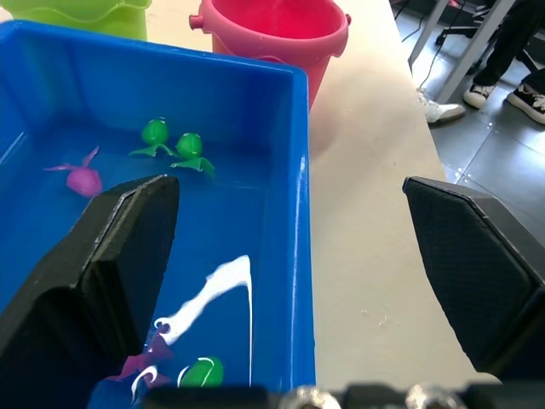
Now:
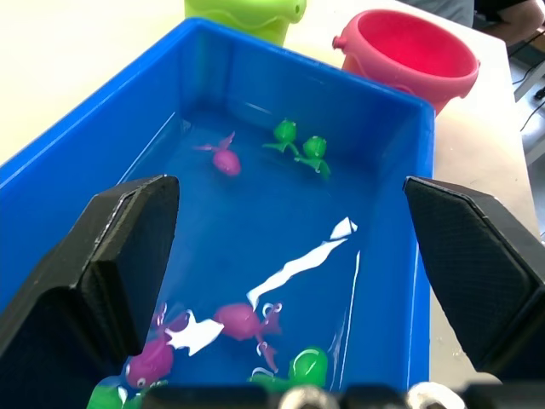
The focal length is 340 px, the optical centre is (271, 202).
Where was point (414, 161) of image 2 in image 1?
[294, 136]
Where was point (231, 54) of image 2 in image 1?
[72, 56]
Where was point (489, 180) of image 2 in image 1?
[389, 134]
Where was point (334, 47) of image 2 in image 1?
[192, 28]
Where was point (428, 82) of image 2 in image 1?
[296, 47]
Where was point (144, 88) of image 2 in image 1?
out of view
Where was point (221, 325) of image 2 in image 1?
hidden
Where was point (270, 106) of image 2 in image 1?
[136, 107]
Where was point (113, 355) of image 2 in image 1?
on the gripper
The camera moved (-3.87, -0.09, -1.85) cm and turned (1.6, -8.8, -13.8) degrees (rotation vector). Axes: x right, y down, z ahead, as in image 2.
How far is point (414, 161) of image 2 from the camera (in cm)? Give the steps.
Same point in image 1: (294, 136)
Lens distortion: small
With the camera's turn undone = (294, 136) rotated by (-1.6, 8.8, 13.8) degrees = (361, 158)
Disparity in x = 361 - 414 = -53 px
Pixels from centre = 361 - 271 = 90 px
Depth = (focal length * move right - pixels from centre * move ahead) / disparity = (340 * (-3.87) - 90 * (-1.85)) / (-53) = (-1315.8 - (-166.5)) / (-53) = -1149.3 / (-53) = 21.7 cm
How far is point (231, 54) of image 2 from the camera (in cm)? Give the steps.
Same point in image 1: (72, 56)
Lens distortion: small
With the camera's turn undone = (72, 56) rotated by (-1.6, 8.8, 13.8) degrees = (173, 42)
Disparity in x = 173 - 231 = -58 px
Pixels from centre = 173 - 271 = -98 px
Depth = (focal length * move right - pixels from centre * move ahead) / disparity = (340 * (-3.87) - (-98) * (-1.85)) / (-58) = (-1315.8 - 181.3) / (-58) = -1497.1 / (-58) = 25.8 cm
